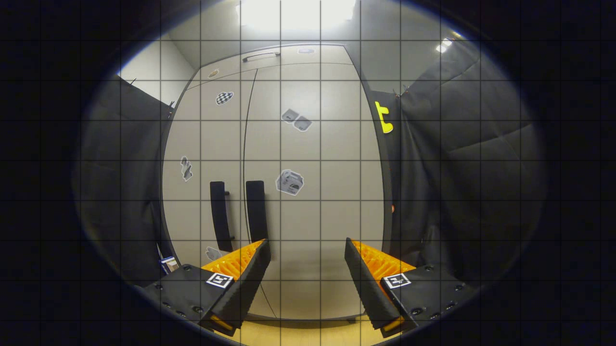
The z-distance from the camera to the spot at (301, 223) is 10.0 inches.
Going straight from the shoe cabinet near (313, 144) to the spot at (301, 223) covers 6.2 inches.
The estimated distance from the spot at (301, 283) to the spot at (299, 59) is 23.7 inches.
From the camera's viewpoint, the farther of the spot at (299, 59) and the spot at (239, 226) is the spot at (299, 59).
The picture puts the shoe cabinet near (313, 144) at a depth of 10.5 inches.
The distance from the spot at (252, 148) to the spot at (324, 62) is 12.3 inches.
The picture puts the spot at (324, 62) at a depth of 11.8 inches.
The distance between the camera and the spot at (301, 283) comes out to 9.5 inches.
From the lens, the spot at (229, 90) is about 11.5 inches away.
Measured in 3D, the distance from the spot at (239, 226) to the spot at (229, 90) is 13.9 inches.
